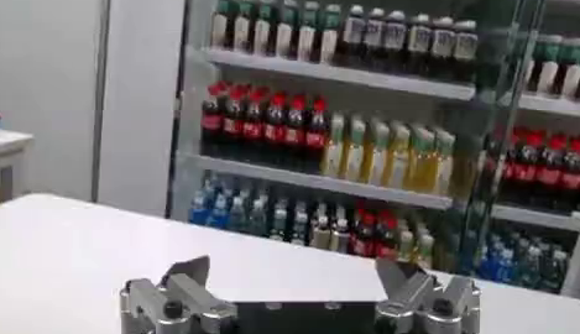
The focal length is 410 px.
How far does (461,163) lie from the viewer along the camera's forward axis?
1.343m

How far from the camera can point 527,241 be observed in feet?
4.779

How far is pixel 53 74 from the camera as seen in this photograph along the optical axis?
2.023 metres

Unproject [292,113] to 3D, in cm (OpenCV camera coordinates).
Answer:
(0.7, -18.1, 138.0)

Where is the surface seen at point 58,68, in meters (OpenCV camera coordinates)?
(-1.181, -0.502, 2.015)

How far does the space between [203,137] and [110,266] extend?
96.0 centimetres

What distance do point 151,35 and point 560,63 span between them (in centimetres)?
168.3

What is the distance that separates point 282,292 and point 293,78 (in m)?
1.249

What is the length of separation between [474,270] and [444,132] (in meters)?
0.452

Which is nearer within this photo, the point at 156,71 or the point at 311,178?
the point at 311,178

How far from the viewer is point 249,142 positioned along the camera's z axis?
1413mm

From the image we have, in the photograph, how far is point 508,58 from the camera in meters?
1.184

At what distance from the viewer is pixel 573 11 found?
141.2cm

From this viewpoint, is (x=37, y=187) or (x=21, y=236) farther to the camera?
(x=37, y=187)

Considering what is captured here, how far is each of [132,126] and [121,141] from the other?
10.0cm

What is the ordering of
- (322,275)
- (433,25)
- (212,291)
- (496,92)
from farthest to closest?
(433,25) > (496,92) > (322,275) > (212,291)

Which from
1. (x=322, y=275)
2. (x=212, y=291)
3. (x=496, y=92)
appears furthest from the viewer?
(x=496, y=92)

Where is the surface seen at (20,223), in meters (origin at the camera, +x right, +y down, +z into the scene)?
(-0.381, 0.079, 0.555)

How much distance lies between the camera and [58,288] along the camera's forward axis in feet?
1.399

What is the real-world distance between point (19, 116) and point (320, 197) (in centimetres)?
166.6

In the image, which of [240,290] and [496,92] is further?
[496,92]

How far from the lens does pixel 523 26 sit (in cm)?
116.7

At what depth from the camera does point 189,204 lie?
58.37 inches
